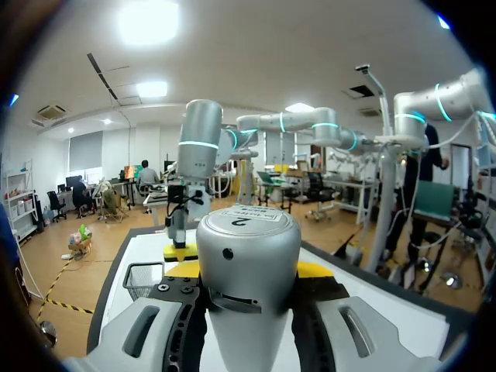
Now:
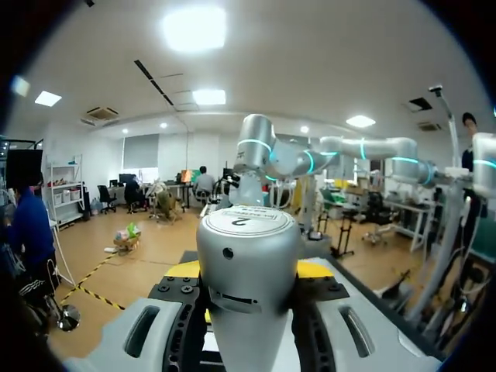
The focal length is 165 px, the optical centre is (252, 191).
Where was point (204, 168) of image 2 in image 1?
[145, 162]
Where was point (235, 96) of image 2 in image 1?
[178, 87]
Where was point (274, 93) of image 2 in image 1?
[214, 83]
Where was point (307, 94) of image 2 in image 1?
[246, 84]
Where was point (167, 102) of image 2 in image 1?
[112, 96]
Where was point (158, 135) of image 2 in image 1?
[102, 132]
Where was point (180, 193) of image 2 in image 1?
[124, 190]
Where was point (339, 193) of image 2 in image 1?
[279, 177]
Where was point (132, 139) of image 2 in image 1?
[78, 138]
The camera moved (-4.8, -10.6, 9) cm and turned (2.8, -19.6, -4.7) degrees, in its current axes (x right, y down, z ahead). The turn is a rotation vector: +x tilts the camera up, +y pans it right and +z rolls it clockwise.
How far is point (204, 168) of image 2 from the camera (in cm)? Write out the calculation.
Same point in image 1: (145, 162)
Lens distortion: too large to triangulate
Depth by eye ≈ 412.0 cm
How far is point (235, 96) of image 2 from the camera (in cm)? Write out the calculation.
Same point in image 1: (178, 87)
Lens distortion: too large to triangulate
Depth by eye ≈ 283.0 cm
